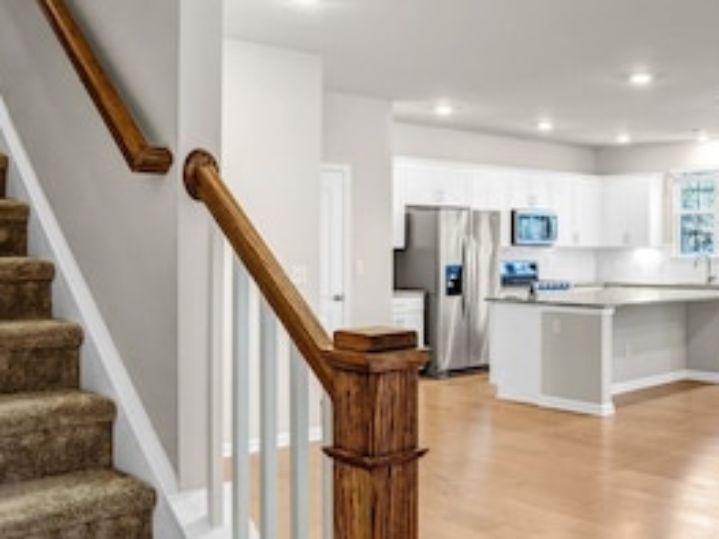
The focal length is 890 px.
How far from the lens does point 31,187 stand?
3.09 metres

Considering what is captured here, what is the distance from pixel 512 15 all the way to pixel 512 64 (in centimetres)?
132

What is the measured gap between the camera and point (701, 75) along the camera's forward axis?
20.8ft

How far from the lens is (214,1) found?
2.34 metres

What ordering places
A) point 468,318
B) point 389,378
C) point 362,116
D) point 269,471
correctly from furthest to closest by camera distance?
1. point 468,318
2. point 362,116
3. point 269,471
4. point 389,378

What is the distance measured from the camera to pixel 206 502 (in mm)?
2238

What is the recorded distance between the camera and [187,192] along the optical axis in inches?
89.6

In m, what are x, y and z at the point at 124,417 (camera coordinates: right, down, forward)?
(-0.59, 0.38, 2.42)

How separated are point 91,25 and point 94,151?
0.37 meters

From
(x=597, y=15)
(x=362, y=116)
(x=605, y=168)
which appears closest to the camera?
(x=597, y=15)

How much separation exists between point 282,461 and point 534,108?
170 inches

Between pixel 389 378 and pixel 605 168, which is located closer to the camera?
pixel 389 378

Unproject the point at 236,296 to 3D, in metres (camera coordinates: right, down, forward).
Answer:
(-0.27, 0.06, 2.14)

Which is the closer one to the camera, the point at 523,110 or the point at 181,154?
the point at 181,154

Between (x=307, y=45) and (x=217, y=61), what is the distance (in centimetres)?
361

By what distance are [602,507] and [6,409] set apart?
298cm

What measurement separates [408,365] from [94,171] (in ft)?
4.60

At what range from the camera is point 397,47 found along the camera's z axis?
583 cm

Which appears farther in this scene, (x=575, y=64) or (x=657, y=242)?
(x=657, y=242)

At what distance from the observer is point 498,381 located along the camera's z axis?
7482 mm

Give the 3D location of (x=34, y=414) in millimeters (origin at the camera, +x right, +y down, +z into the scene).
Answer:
(-785, 358, 2343)

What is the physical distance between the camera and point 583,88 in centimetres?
705

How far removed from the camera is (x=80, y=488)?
225 cm
